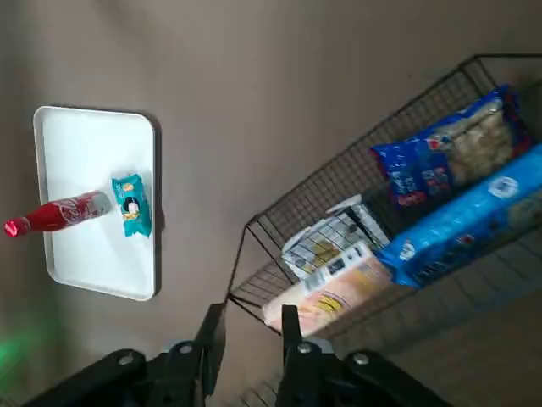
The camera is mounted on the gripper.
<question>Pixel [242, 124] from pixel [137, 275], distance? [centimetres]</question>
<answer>Roughly 38.5 cm in a straight line.</answer>
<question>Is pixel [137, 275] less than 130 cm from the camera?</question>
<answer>Yes</answer>
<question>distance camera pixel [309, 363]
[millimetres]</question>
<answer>It's about 99 mm away.</answer>
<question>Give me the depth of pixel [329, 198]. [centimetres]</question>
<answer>Estimated at 55.3 cm.</answer>
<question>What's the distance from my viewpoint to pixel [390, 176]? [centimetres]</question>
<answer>47.9 cm or so.</answer>
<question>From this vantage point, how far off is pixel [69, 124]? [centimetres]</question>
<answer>Roughly 64.2 cm from the viewpoint.</answer>
